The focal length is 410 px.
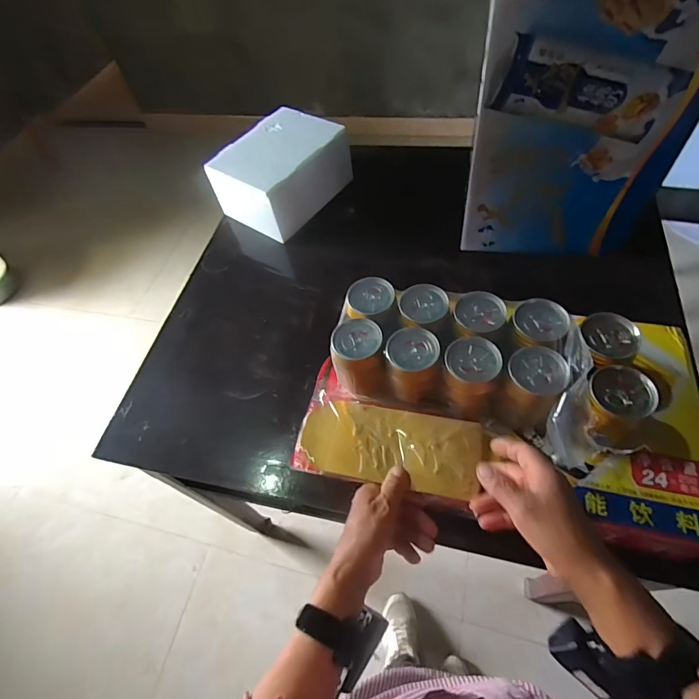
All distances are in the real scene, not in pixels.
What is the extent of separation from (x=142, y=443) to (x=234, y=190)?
0.512 meters

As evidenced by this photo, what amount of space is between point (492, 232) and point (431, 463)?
472mm

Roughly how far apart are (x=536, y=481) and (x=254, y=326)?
0.531 m

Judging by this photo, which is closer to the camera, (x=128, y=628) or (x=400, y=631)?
(x=400, y=631)

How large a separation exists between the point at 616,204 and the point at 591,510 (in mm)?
484

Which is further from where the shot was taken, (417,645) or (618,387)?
(417,645)

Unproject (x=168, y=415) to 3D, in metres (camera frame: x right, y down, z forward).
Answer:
(-0.301, 0.109, 0.675)

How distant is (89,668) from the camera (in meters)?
1.223

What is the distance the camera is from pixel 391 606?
119.8cm

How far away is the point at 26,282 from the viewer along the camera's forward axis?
2.198m

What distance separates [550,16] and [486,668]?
144.9 cm

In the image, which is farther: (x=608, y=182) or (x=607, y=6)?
(x=608, y=182)

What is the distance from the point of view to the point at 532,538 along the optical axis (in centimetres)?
34.9

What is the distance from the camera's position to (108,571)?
4.434ft

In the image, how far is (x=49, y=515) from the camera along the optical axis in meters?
1.418

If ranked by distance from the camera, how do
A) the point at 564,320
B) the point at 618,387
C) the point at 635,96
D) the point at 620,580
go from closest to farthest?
the point at 620,580 < the point at 618,387 < the point at 564,320 < the point at 635,96

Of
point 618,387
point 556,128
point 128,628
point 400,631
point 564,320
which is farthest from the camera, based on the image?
point 128,628

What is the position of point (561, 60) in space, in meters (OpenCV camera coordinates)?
(0.258, -0.350, 0.491)

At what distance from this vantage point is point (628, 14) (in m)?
0.443

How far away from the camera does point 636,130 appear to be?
1.798 ft

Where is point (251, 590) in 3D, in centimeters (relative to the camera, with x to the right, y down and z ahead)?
(-30.3, 74.9, 125.7)

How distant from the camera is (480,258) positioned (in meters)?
0.772

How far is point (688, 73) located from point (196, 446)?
2.699 feet
